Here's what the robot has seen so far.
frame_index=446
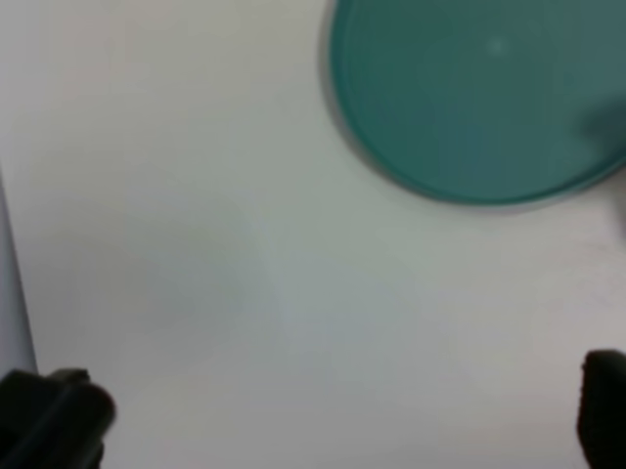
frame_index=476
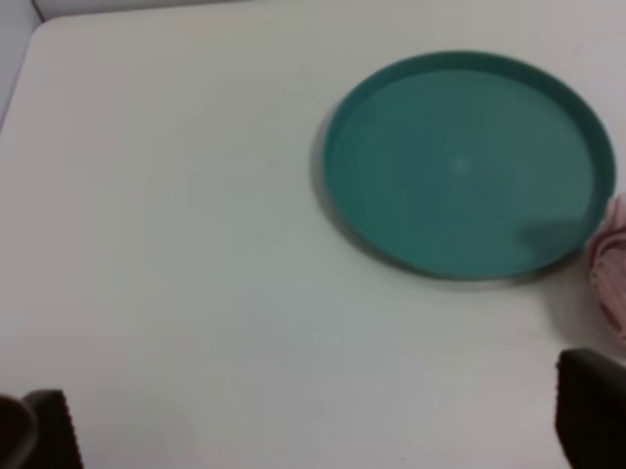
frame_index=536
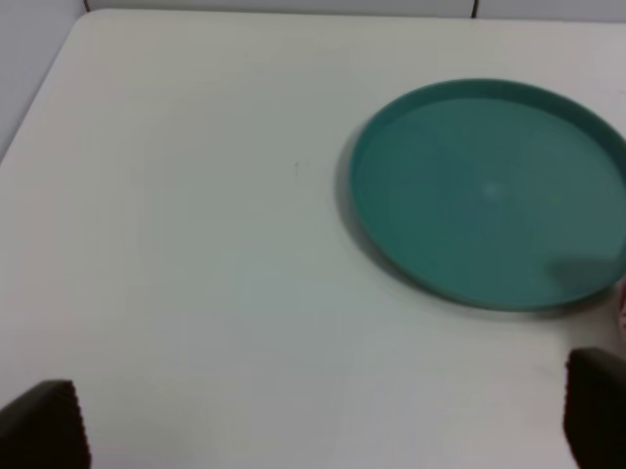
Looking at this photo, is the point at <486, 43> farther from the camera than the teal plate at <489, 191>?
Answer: yes
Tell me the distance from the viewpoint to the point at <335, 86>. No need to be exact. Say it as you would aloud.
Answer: fifty-five centimetres
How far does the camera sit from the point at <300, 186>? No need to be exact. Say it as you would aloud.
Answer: forty-seven centimetres
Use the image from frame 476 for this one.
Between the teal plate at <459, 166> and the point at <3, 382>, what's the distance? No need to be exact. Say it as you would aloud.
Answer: thirty-six centimetres
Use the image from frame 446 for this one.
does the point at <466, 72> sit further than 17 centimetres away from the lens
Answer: yes
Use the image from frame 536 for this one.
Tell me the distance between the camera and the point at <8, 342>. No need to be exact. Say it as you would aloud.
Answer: thirty-eight centimetres
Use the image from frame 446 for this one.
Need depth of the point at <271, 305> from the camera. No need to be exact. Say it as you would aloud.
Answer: forty-three centimetres
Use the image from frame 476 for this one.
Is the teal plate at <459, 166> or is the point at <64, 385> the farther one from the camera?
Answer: the teal plate at <459, 166>
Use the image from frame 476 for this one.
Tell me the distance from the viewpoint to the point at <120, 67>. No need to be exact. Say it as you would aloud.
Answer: fifty-six centimetres
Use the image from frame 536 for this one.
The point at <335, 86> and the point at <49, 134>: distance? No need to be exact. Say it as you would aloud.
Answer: twenty-five centimetres
